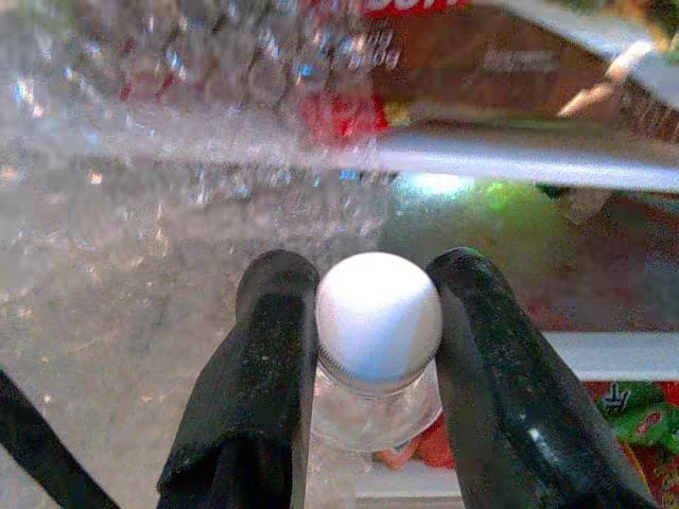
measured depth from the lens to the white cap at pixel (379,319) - 8 cm
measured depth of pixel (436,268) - 9 cm
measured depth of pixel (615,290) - 38 cm
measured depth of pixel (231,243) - 12 cm
